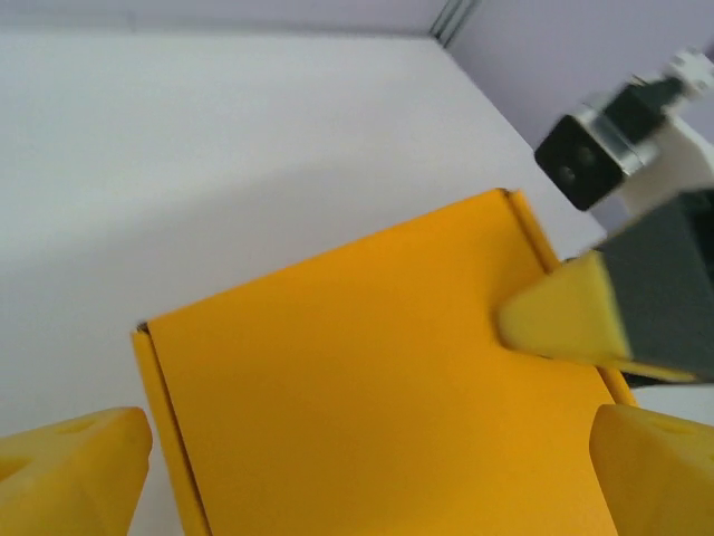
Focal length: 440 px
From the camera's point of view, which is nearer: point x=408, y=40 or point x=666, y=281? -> Point x=666, y=281.
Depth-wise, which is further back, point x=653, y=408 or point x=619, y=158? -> Point x=653, y=408.
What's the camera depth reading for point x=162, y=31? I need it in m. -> 0.400 m.
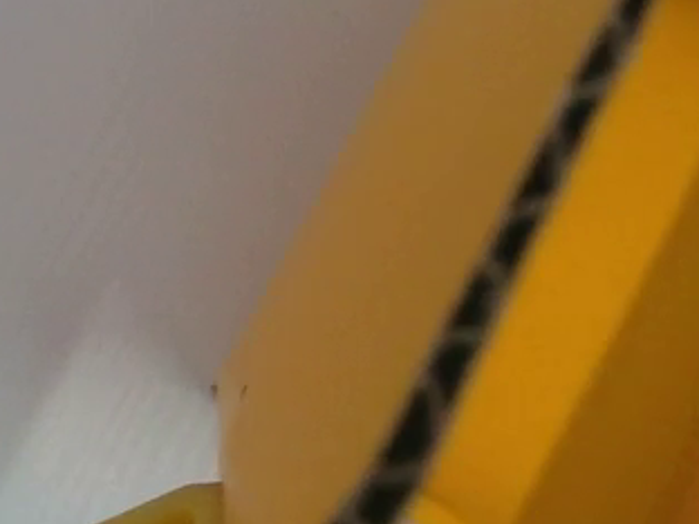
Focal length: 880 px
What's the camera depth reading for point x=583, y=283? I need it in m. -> 0.215 m.
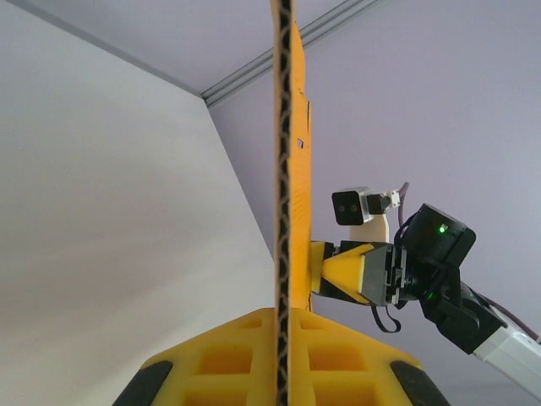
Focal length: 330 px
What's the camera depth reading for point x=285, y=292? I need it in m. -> 0.066 m.
